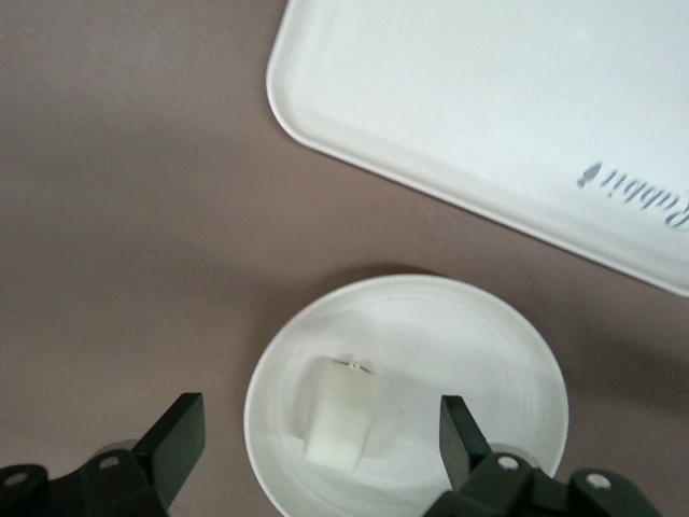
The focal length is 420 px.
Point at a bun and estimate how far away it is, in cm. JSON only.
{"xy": [341, 425], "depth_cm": 25.0}
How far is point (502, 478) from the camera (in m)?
0.10
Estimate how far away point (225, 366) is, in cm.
27.4
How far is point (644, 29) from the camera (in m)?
0.22
